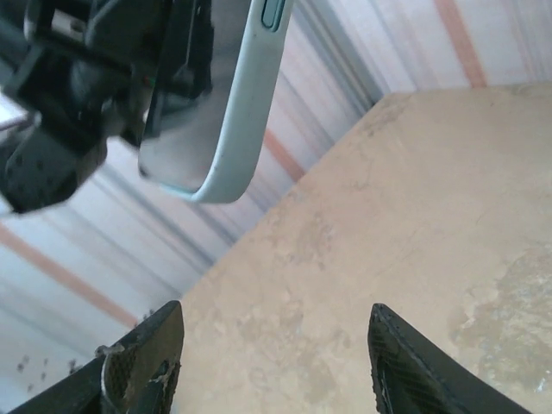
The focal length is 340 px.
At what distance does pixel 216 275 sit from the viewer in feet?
2.312

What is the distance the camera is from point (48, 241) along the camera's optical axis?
2.249 ft

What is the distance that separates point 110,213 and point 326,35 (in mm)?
606

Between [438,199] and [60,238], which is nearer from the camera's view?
[438,199]

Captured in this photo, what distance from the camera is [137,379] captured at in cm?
6.8

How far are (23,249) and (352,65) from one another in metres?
0.801

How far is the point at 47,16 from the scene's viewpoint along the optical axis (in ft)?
0.516

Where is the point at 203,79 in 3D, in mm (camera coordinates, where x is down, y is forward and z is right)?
(-70, 190, -39)

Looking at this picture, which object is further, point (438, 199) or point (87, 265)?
point (87, 265)

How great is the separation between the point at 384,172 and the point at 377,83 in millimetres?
319

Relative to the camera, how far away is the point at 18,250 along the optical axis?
0.671 m

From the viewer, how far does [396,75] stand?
71.7 cm

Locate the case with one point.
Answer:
(237, 129)

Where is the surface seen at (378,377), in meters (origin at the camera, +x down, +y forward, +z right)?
(0.041, 0.081, 0.025)

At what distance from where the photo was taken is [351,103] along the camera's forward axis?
2.724 feet

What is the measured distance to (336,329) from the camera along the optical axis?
407mm

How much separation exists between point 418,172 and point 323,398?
0.342 m

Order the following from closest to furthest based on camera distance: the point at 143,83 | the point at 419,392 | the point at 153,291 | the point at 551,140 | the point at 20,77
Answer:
the point at 419,392
the point at 143,83
the point at 20,77
the point at 551,140
the point at 153,291
